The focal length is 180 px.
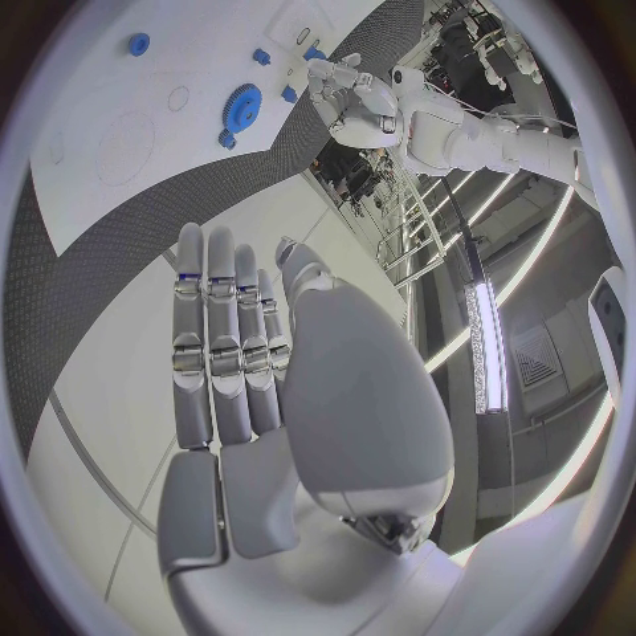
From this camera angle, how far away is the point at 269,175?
0.399 metres

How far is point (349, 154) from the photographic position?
4.855 ft

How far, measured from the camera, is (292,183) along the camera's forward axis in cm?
106.9

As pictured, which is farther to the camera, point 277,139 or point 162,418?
point 162,418

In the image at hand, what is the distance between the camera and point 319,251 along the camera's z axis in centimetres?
121.5

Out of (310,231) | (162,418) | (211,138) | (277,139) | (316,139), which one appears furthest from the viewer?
(310,231)

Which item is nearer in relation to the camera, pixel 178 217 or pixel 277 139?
pixel 178 217

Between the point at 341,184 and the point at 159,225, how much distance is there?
74.88 inches

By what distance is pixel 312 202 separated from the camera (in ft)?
3.813

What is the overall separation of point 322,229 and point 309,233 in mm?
111

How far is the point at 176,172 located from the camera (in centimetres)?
14.8

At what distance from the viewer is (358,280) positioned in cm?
138.5

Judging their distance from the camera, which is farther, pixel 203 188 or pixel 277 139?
pixel 277 139

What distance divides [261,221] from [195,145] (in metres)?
0.965

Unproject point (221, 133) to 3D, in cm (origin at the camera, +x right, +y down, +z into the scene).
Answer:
(-10.9, -18.2, 16.0)

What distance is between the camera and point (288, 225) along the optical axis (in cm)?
110.9

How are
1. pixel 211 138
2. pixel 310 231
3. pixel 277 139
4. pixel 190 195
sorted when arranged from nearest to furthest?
pixel 211 138 < pixel 190 195 < pixel 277 139 < pixel 310 231

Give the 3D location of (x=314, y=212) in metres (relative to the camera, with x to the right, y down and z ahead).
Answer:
(0.026, -0.593, 1.179)

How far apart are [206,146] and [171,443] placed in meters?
1.072

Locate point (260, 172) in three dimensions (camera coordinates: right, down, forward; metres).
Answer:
(-0.113, -0.261, 0.344)

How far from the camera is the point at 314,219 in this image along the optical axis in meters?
1.185

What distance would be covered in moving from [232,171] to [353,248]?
3.971 ft

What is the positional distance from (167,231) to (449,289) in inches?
145.65
